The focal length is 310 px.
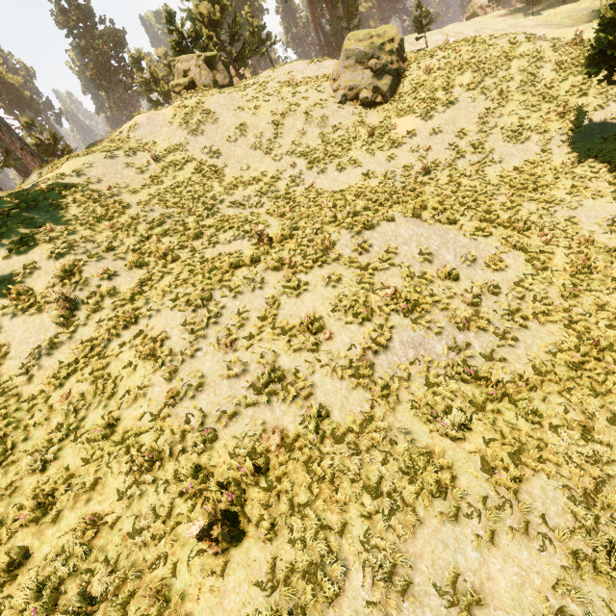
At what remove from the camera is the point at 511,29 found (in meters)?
35.3

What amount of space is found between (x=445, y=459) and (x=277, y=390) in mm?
3717

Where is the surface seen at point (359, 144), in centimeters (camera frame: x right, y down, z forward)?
(293, -928, 1752)

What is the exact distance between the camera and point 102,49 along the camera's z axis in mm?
48625

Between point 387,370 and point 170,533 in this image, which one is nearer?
point 170,533

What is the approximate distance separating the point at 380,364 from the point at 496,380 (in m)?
2.55

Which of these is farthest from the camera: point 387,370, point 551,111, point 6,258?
point 551,111

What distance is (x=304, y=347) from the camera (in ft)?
26.5

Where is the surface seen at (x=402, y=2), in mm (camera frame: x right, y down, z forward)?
(23259, -74972, 75562)

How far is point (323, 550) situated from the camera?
4.84 metres

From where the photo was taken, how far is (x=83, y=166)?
15.9 metres

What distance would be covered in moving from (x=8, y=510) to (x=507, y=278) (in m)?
13.9

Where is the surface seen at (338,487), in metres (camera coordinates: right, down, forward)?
(0.54, 3.22, 5.53)

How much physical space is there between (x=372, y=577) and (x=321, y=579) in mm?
754

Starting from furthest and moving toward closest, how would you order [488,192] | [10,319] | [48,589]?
[488,192]
[10,319]
[48,589]

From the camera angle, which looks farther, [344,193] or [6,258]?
[344,193]

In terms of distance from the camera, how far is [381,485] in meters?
5.50

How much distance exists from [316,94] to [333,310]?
1755 centimetres

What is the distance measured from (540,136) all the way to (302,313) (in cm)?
1640

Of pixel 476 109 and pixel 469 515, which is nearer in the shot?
pixel 469 515

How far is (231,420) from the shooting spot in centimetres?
690

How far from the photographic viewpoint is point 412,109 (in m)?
17.5

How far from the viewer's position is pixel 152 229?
1316 cm
